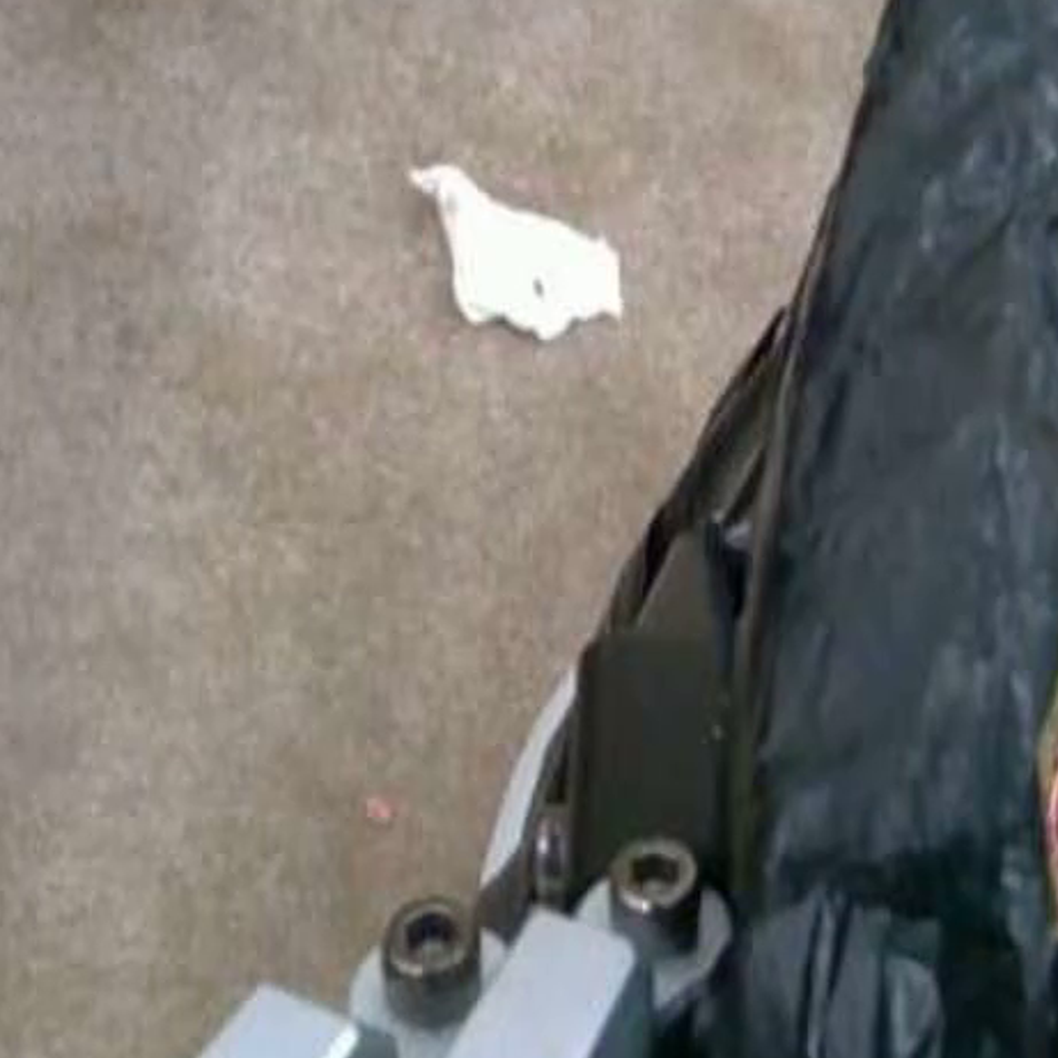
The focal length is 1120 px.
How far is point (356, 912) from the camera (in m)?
0.488
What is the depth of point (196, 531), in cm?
52.5
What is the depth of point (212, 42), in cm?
62.7
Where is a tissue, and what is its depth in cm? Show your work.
Pixel: (519, 258)
Edges: (476, 324), (531, 211)
Span in the image = √((531 − 476)² + (324 − 211)²) = 126 px
Real span ≈ 6.7 cm
Depth = focal length × real span / span in the image = 1120 × 6.7 / 126 = 59.6 cm
